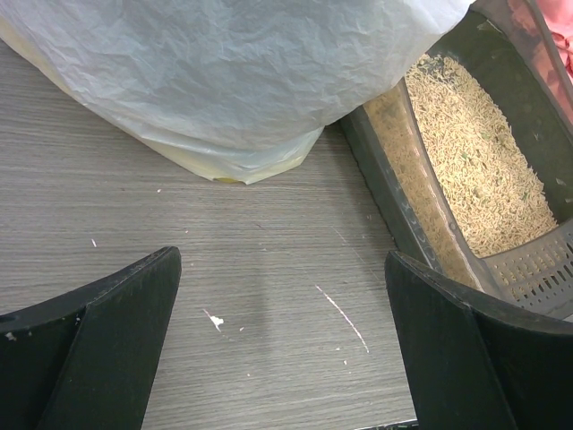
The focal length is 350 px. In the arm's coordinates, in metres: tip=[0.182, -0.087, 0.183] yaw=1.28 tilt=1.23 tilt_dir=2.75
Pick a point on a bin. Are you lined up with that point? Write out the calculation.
Bin: pixel (225, 81)
Spot straight below the gripper: (229, 296)
Error right in the image ~ -0.030 m
Error up in the image ~ 0.092 m
Image right, in the arm's axes = (cos(yaw), sin(yaw)) = (cos(1.28), sin(1.28)) = (0.287, 0.958)
Image up, in the arm's axes = (-sin(yaw), cos(yaw)) = (-0.958, 0.287)
Move = error right * image right + error up * image up = -0.030 * (0.287, 0.958) + 0.092 * (-0.958, 0.287) = (-0.097, -0.002) m
Goal = tip + move = (0.182, -0.087) + (-0.097, -0.002) = (0.085, -0.089) m
Distance to move = sqrt((-0.097)**2 + (-0.002)**2) = 0.097 m
Lined up (within 0.02 m)? 0.097 >= 0.02, so no
